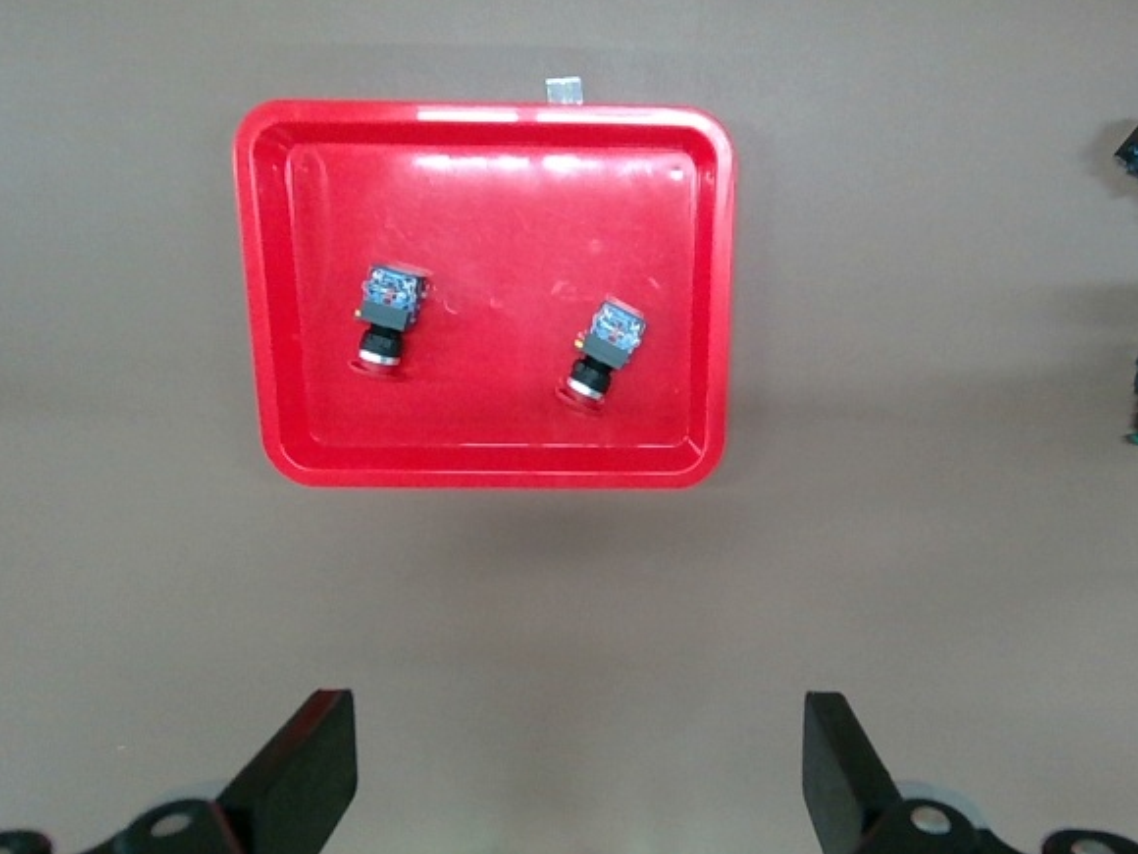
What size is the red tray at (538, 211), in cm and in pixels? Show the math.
True span ≈ 32.9 cm
Edge pixels: (251, 292), (729, 296)
Apparent span = √((729 − 251)² + (296 − 292)²) = 478 px
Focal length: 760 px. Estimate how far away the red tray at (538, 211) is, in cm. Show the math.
Distance from the camera = focal length × true span ÷ apparent span = 760 × 32.9 ÷ 478 = 52.3 cm
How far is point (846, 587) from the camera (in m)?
0.611
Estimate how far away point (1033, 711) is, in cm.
64.3
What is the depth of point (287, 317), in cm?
53.7
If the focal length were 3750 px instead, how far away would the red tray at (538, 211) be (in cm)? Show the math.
Distance from the camera = focal length × true span ÷ apparent span = 3750 × 32.9 ÷ 478 = 258.1 cm
